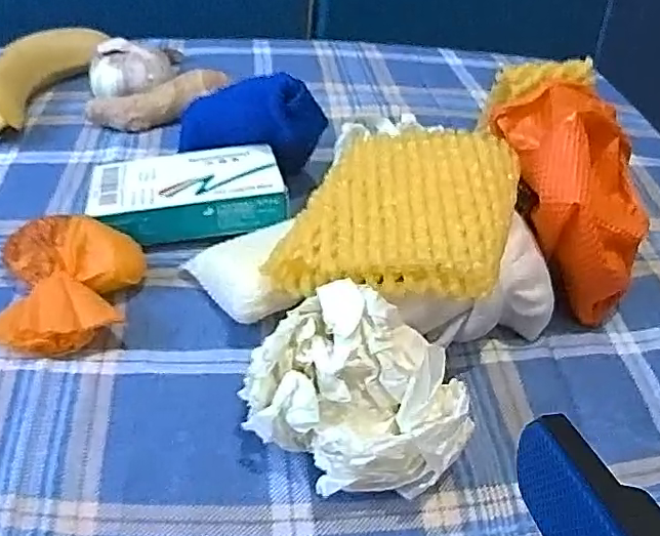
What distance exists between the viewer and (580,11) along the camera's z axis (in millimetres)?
812

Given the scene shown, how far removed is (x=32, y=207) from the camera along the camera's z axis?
0.30 m

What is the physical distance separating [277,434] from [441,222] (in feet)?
0.29

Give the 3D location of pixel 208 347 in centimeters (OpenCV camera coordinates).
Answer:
(-4.6, 3.1, 23.9)

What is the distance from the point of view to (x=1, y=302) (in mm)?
243

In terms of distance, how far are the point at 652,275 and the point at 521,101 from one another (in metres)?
0.12

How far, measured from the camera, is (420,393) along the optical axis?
184mm

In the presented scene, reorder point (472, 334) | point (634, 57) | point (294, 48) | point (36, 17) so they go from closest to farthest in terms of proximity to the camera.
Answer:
point (472, 334)
point (294, 48)
point (36, 17)
point (634, 57)

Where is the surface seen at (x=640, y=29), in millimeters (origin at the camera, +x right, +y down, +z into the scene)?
(508, -370, 877)

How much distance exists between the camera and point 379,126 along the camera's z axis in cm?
30.3

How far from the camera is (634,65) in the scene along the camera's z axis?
920 mm

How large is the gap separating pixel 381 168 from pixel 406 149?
0.01 m

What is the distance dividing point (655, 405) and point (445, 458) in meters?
0.12

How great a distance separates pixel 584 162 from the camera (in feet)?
0.78

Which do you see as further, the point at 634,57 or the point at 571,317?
the point at 634,57

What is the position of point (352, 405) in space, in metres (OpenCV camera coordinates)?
(0.007, 0.041, 0.185)

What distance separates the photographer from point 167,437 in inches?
8.10

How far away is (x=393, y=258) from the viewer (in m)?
0.21

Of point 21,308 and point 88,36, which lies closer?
point 21,308

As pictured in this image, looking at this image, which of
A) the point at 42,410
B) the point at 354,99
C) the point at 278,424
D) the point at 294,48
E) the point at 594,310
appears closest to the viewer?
the point at 278,424

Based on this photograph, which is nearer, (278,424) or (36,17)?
(278,424)

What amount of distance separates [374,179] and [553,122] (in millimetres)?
82

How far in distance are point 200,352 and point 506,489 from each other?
124 mm
